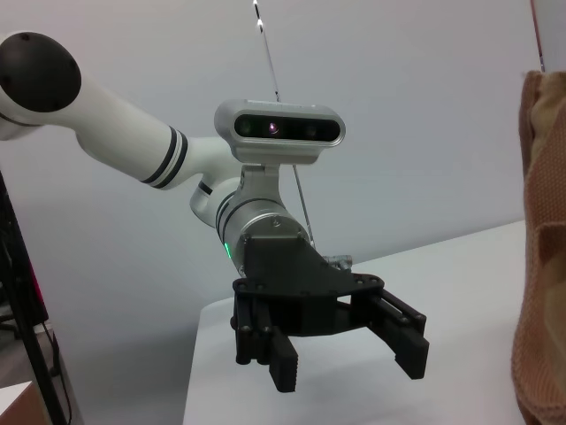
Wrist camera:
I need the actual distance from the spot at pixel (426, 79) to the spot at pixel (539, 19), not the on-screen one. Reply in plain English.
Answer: Taking depth into account, the spot at pixel (426, 79) and the spot at pixel (539, 19) are 18.7 cm apart.
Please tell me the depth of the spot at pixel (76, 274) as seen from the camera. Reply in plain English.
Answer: The photo places the spot at pixel (76, 274) at a depth of 86.3 cm.
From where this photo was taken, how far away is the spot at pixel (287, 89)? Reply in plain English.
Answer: In this image, the depth of the spot at pixel (287, 89) is roughly 80.6 cm.
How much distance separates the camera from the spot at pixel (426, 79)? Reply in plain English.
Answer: By my estimate, the spot at pixel (426, 79) is 81.4 cm from the camera.
